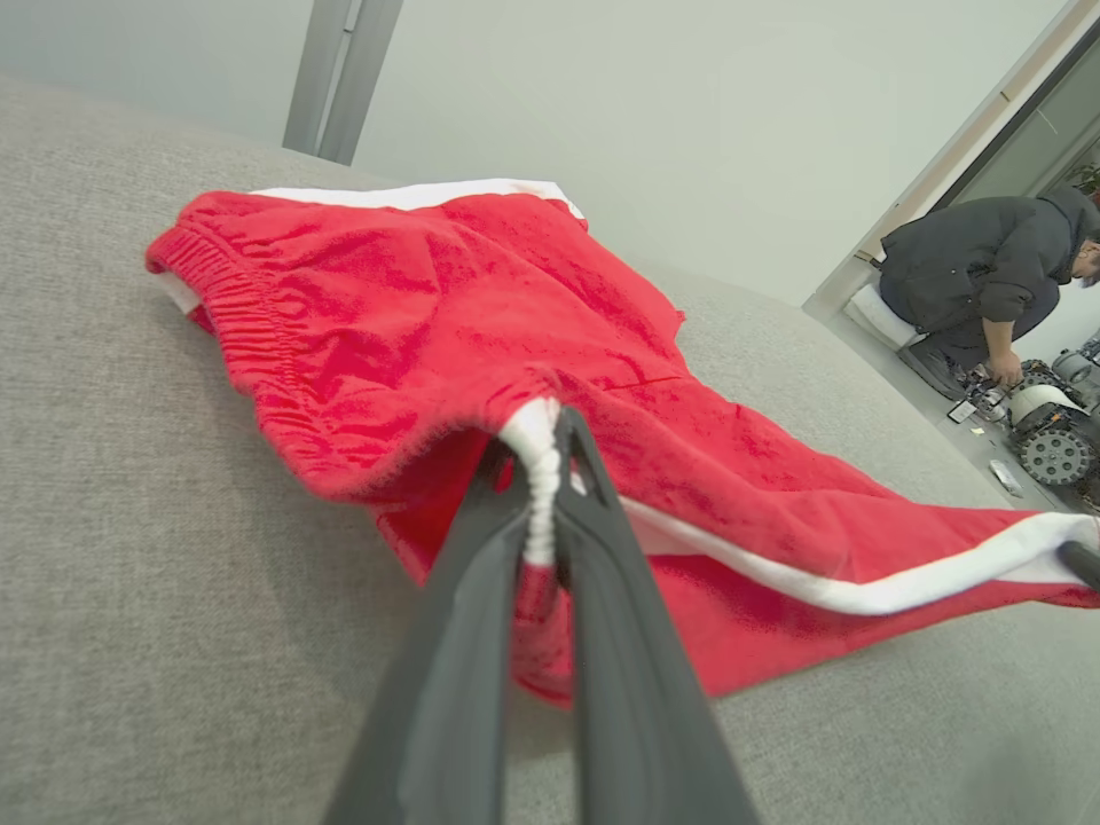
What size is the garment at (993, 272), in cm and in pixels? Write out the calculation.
True size ≈ 44.6 cm
Edge pixels: (983, 200), (1001, 321)
Size in the image = √((1001 - 983)² + (321 - 200)²) = 122 px
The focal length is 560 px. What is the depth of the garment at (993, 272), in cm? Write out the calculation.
Distance from the camera = focal length · true size / size in the image = 560 · 44.6 / 122 = 204.7 cm
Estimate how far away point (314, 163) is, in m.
0.336
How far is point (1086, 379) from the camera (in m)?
2.745
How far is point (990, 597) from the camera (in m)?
0.217
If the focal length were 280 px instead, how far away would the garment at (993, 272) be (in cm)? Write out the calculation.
Distance from the camera = focal length · true size / size in the image = 280 · 44.6 / 122 = 102.4 cm
